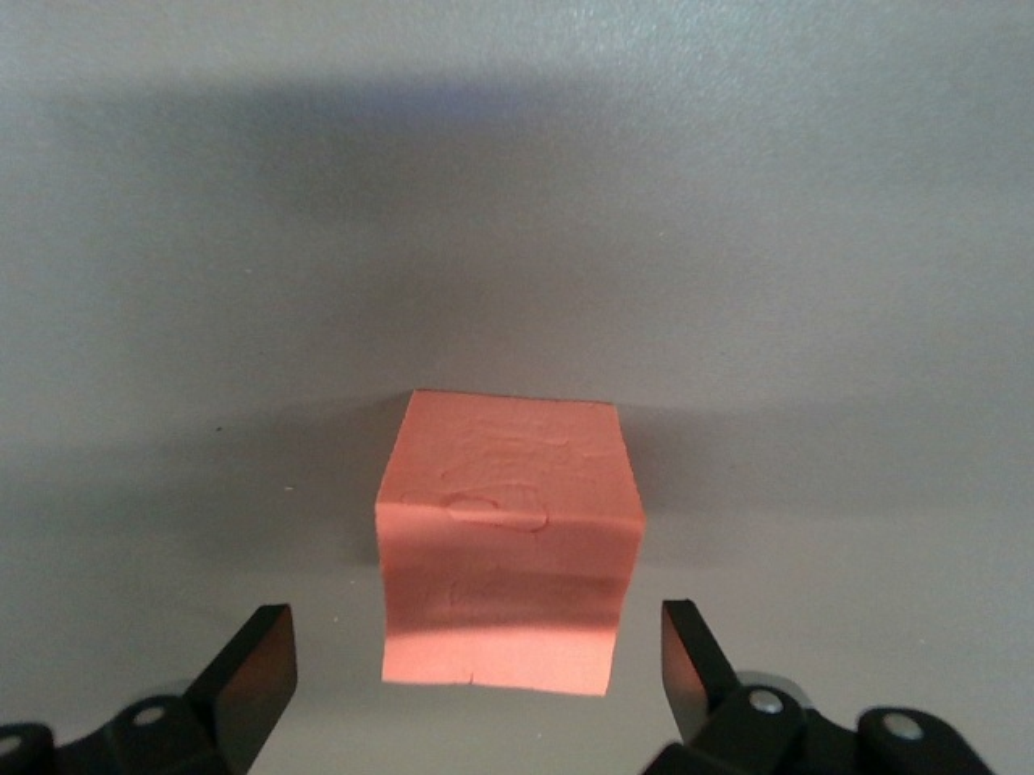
### How far should the jaws open to grab the block, in cm? Answer in JSON.
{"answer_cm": 6.1}

### Please report the distance between the lens and the block. (Unit: cm) Answer in JSON.
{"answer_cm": 14.3}

